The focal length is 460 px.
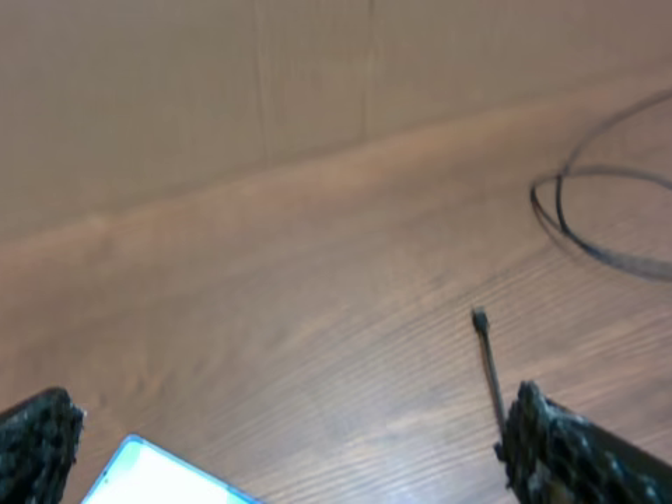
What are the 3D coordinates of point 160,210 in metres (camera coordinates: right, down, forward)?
(-0.227, -0.053, 0.569)

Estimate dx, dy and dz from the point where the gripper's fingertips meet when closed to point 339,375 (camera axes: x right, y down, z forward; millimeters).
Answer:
(11, 82, 333)

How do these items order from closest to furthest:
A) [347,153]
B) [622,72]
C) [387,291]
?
[387,291] < [347,153] < [622,72]

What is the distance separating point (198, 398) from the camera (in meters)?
0.41

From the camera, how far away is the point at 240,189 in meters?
0.60

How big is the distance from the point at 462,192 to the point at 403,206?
8.2 centimetres

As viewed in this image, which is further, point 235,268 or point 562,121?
point 562,121

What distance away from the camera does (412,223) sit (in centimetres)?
56.2

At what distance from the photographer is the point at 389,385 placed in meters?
0.42

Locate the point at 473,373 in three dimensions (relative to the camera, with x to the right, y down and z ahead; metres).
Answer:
(0.127, 0.112, 0.433)

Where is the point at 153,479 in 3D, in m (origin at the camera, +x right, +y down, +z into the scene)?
(-0.147, 0.183, 0.352)

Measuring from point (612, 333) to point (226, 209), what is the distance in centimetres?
44.5

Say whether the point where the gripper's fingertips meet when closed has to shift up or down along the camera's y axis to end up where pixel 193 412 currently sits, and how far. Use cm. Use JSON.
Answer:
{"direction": "down", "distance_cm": 11.1}

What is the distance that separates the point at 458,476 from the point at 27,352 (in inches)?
16.64

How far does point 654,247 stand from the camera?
542 millimetres

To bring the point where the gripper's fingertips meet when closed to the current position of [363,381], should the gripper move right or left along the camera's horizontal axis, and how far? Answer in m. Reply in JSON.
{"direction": "right", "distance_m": 0.033}

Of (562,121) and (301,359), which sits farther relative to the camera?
(562,121)

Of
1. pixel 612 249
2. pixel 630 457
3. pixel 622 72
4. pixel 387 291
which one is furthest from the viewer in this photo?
pixel 622 72

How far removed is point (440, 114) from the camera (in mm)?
692

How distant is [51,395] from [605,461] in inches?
3.82

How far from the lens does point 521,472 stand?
97mm

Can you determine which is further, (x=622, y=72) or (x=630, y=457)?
(x=622, y=72)

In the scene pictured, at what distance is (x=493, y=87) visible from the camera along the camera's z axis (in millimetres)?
699

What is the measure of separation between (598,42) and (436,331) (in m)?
0.57

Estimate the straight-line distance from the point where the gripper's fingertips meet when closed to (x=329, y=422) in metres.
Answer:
0.33

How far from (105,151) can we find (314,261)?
0.912ft

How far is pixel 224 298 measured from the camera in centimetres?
48.2
